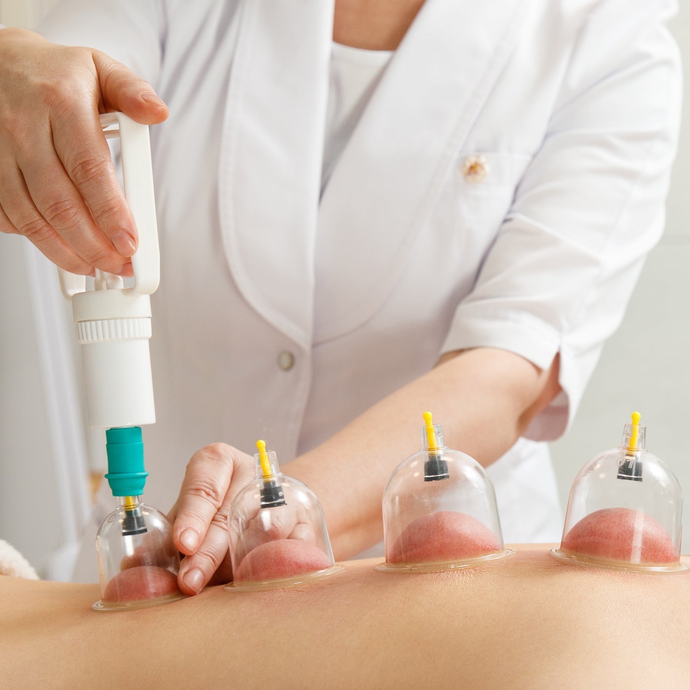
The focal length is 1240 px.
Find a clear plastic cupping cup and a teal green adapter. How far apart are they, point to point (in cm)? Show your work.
Clear plastic cupping cup: pixel (439, 510), depth: about 56.1 cm
Teal green adapter: pixel (125, 461), depth: about 57.7 cm
Difference across the image: about 14.7 cm
Depth difference = 57.7 - 56.1 = 1.6 cm
Straight-line distance = sqrt(difference across the image^2 + depth difference^2) = sqrt(14.7^2 + 1.6^2) = 14.8 cm
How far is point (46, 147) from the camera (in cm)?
58.1
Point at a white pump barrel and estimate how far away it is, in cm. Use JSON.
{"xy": [121, 306], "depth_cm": 56.0}
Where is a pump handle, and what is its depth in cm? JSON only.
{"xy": [137, 206], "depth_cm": 57.2}
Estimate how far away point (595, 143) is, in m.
0.858
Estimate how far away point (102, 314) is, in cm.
56.0
